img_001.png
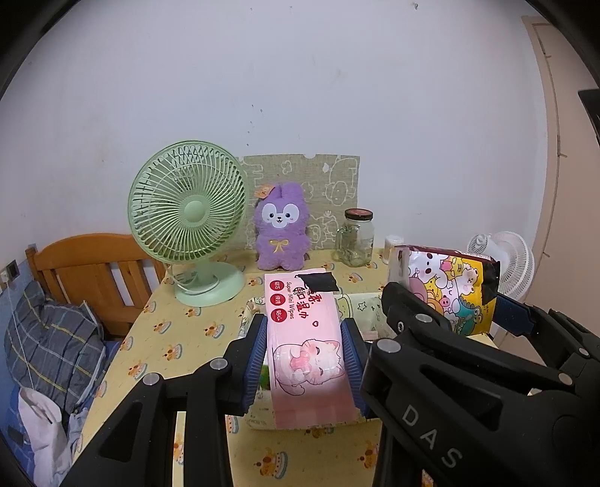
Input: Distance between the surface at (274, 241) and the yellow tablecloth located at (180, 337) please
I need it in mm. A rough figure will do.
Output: 308 mm.
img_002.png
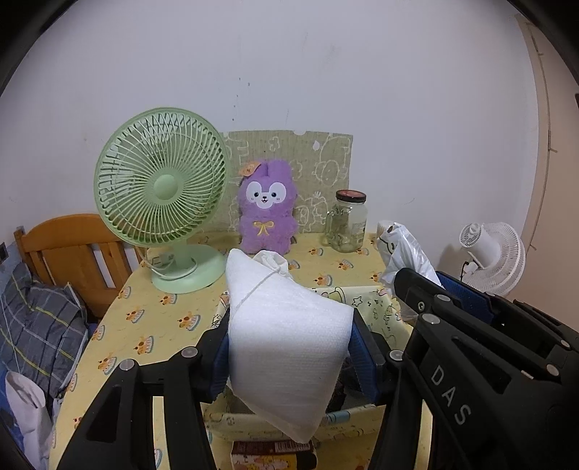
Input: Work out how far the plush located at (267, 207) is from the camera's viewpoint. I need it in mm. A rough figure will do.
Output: 480 mm.
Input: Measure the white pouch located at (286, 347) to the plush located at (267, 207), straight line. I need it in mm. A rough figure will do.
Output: 421 mm.
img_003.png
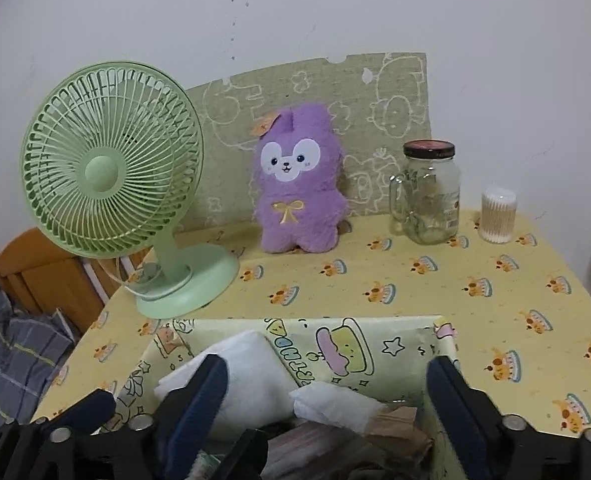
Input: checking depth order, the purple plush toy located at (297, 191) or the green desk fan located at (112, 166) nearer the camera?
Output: The green desk fan.
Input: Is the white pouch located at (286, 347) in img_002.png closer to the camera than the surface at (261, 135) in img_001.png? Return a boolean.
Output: True
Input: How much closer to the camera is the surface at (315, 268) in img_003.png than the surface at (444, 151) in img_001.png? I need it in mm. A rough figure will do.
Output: 171 mm.
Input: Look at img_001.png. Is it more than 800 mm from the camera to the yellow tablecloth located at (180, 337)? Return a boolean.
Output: False
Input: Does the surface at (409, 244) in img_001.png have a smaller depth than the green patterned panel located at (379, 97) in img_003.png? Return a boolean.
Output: False
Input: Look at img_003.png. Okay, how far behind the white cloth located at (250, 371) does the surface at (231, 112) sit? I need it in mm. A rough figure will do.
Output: 312 mm.
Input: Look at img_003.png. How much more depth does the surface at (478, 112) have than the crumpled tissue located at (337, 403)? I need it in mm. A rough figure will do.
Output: 252 mm.
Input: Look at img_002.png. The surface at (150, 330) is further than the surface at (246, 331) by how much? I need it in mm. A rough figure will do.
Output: 209 mm.
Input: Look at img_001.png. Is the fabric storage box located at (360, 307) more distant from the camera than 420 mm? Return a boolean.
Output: False
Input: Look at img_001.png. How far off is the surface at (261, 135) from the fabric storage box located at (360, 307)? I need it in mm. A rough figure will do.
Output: 487 mm.
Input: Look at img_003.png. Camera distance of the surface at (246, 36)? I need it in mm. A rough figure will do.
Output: 420 mm.
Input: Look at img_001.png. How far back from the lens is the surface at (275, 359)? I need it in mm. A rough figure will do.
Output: 106 mm.
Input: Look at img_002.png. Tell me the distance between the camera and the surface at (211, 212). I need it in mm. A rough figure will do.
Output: 356 mm.
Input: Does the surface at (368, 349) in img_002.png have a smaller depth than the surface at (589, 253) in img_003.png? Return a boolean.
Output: True
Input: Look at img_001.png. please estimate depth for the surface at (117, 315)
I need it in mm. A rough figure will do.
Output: 685 mm.
